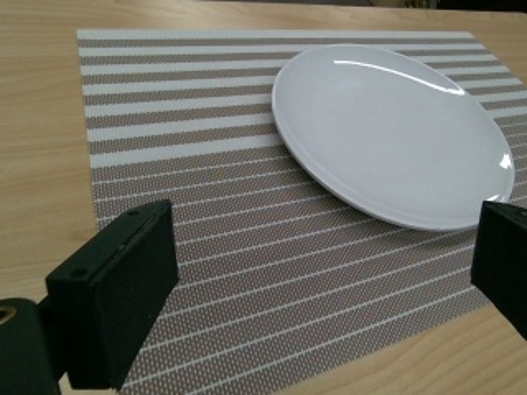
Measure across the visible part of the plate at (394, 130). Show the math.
Real size ≈ 19.7 cm
Opposite edges: (280, 73), (503, 200)
Size in the image = sqrt((503 - 280)^2 + (200 - 73)^2) = 257 px
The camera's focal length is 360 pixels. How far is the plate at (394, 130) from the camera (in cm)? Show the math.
Distance = focal length * real size / size in the image = 360 * 19.7 / 257 = 27.6 cm
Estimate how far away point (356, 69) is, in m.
0.331
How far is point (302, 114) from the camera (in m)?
0.279
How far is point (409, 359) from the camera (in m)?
0.195
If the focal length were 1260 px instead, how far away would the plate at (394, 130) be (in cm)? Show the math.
Distance = focal length * real size / size in the image = 1260 * 19.7 / 257 = 96.6 cm
